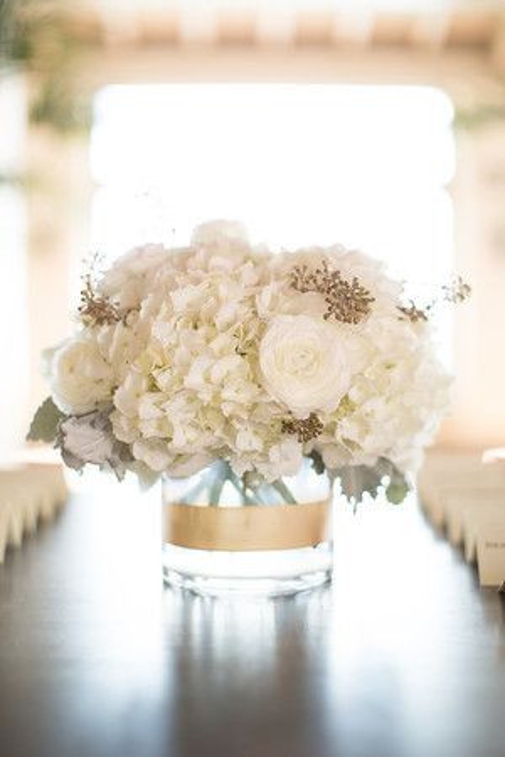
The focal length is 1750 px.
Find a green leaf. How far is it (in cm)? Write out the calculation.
Location: (46, 423)
Opposite edges: (37, 439), (53, 402)
Size in the image = √((53 - 37)² + (439 - 402)²) = 40 px
Real size ≈ 3.1 cm
Depth = focal length × real size / size in the image = 1750 × 3.1 / 40 = 135.6 cm
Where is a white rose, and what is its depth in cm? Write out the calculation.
Location: (303, 364)
Opposite edges: (281, 317), (327, 411)
Size in the image = √((327 - 281)² + (411 - 317)²) = 105 px
Real size ≈ 7.1 cm
Depth = focal length × real size / size in the image = 1750 × 7.1 / 105 = 118.3 cm
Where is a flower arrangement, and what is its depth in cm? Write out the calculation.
Location: (246, 367)
Opposite edges: (47, 360), (445, 374)
Size in the image = √((445 - 47)² + (374 - 360)²) = 398 px
Real size ≈ 27.8 cm
Depth = focal length × real size / size in the image = 1750 × 27.8 / 398 = 122.2 cm
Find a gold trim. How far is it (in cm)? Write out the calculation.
Location: (246, 527)
Opposite edges: (164, 527), (329, 525)
Size in the image = √((329 - 164)² + (527 - 525)²) = 165 px
Real size ≈ 11.9 cm
Depth = focal length × real size / size in the image = 1750 × 11.9 / 165 = 126.2 cm
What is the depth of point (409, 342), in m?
1.247
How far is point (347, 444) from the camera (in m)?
1.231
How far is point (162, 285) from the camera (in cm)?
124.7
